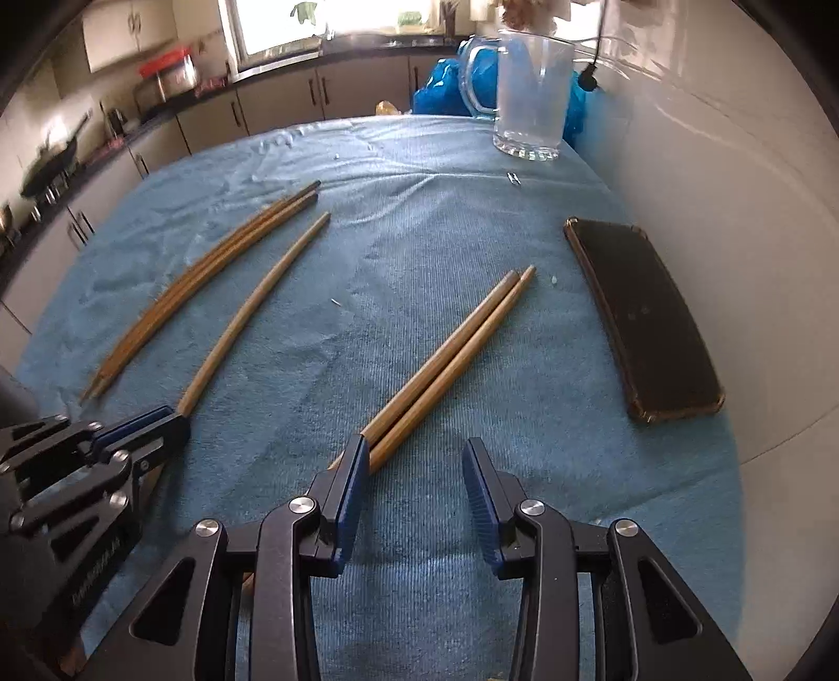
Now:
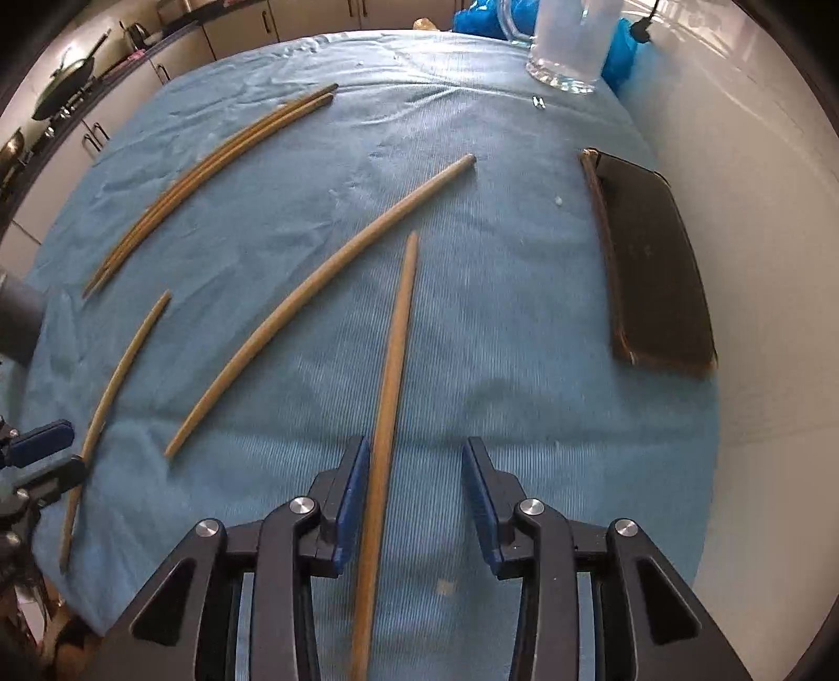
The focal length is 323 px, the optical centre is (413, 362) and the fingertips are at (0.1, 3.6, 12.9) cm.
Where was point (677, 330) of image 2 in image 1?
[684, 379]
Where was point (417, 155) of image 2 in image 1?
[412, 253]
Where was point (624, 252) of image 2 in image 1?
[623, 318]
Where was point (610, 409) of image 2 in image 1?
[638, 473]
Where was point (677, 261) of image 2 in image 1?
[672, 315]
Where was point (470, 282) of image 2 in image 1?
[489, 380]
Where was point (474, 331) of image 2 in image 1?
[501, 429]
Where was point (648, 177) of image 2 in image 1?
[630, 235]
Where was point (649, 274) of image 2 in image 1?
[650, 333]
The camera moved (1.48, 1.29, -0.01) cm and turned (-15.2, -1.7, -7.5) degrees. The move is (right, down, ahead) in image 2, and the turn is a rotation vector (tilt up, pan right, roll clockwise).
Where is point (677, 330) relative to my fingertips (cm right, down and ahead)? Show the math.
Same point in image 1: (684, 379)
Lens distortion: too large to triangulate
Depth by eye ~ 13.7 cm
Right of the camera ~ 15.0 cm
Down from the camera ~ -1.8 cm
Offset = (right, down, depth) - fingertips = (15.0, -1.8, 13.7) - (0.1, 3.6, 12.9) = (14.9, -5.4, 0.8) cm
If I closed now, would that point be between the fingertips? no
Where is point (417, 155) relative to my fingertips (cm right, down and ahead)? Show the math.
Same point in image 1: (412, 253)
Lens distortion: noticeable, but triangulation still works here
Corrected for the turn = (412, 253) rotated by (15.2, 1.7, 7.5) degrees = (445, 147)
Disparity in x = 445 - 417 = 28 px
Pixels from centre = 445 - 413 = 32 px
Depth = (focal length * move right - pixels from centre * move ahead) / disparity = (323 * 1.48 - 32 * (-0.01)) / 28 = (478.04 - (-0.32)) / 28 = 478.36 / 28 = 17.1 cm
Right of the camera ~ 0.3 cm
Down from the camera ~ -12.9 cm
Offset = (right, down, depth) - fingertips = (0.3, -12.9, 17.1) - (0.1, 3.6, 12.9) = (0.2, -16.5, 4.2) cm
If I closed now, would that point be between the fingertips? no
